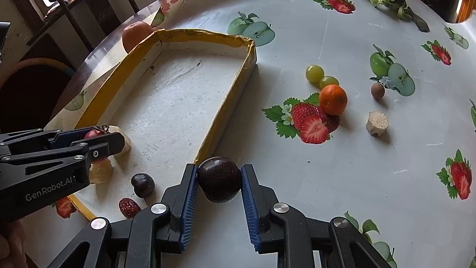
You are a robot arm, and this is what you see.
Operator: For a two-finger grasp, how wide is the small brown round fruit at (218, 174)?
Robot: 2.4 centimeters
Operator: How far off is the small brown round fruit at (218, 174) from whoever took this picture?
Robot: 11.1 centimeters
